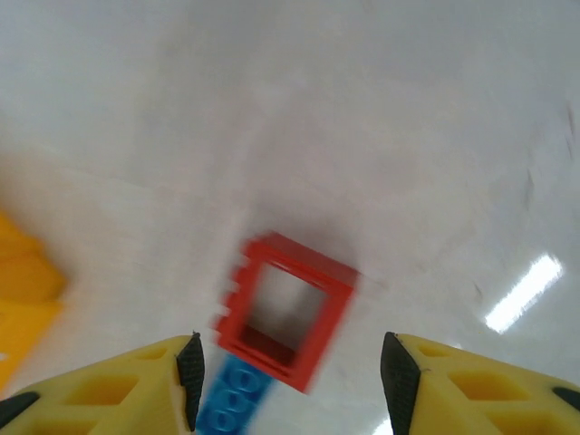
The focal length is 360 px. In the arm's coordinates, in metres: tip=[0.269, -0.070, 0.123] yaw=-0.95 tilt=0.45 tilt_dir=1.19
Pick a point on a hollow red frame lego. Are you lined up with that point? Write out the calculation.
Hollow red frame lego: pixel (293, 366)
Where the gripper would land: (333, 278)
Offset right in the picture ≈ -0.021 m
Offset up in the picture ≈ -0.050 m
Picture right, in the arm's axes = (cos(yaw), sin(yaw)) = (cos(-0.95), sin(-0.95)) = (0.582, -0.813)
Picture up, in the arm's axes = (-sin(yaw), cos(yaw)) = (0.813, 0.582)
Move = offset right × picture right + offset up × picture up = -0.021 × (0.582, -0.813) + (-0.050) × (0.813, 0.582) = (-0.053, -0.012) m
Goal = tip + move = (0.269, -0.070) + (-0.053, -0.012) = (0.216, -0.082) m
Distance to move = √((-0.053)² + (-0.012)²) = 0.054 m
Lined up (within 0.02 m)? 0.054 ≥ 0.02, so no
